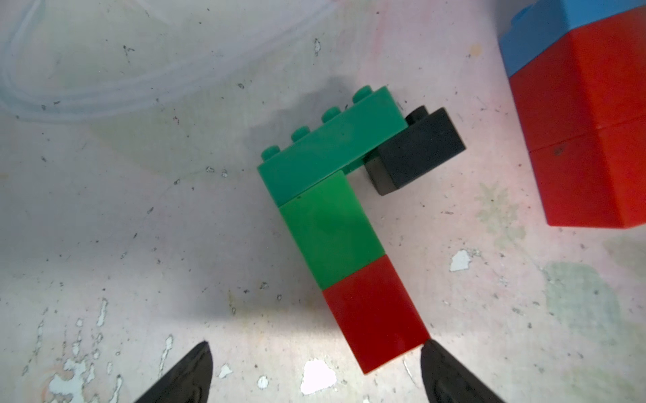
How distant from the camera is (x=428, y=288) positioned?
0.401 ft

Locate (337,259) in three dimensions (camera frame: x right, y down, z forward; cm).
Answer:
(0.9, 1.7, 9.1)

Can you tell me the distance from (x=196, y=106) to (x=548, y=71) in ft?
0.56

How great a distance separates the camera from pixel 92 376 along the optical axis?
13.7 cm

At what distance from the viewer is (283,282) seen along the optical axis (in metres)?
0.13

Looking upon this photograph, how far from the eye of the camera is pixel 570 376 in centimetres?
11.8

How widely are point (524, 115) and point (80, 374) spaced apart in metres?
0.28

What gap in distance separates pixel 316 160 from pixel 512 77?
0.360 feet

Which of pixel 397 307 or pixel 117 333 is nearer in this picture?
pixel 397 307

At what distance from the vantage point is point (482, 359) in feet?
0.40

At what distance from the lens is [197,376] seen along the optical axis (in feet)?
0.26

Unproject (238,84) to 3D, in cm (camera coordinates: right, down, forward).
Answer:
(-4.4, -7.0, 12.8)

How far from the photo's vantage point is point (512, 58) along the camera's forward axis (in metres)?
0.11

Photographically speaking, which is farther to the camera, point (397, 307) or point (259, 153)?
point (259, 153)

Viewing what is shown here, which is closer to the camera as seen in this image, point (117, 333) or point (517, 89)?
point (517, 89)

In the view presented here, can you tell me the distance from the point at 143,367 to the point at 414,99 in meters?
0.21

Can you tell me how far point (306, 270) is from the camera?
0.13m

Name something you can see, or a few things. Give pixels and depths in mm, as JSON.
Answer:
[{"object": "black brick", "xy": [419, 149], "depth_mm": 94}, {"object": "red brick", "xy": [375, 310], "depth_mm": 90}, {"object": "dark green long brick", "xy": [328, 147], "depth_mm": 93}]
